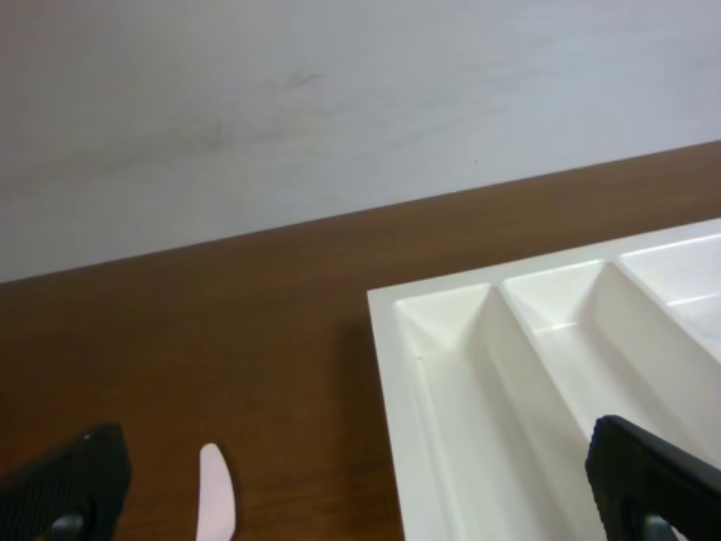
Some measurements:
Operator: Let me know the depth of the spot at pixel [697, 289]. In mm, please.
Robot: 351 millimetres
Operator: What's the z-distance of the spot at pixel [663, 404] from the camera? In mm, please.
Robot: 282 millimetres
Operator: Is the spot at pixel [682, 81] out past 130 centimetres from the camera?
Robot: No
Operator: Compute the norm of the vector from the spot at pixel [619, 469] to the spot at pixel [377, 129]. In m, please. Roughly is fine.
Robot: 0.53 metres
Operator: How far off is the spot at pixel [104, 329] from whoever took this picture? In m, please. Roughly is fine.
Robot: 0.49 metres
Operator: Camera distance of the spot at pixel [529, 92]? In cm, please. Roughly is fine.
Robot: 56 centimetres
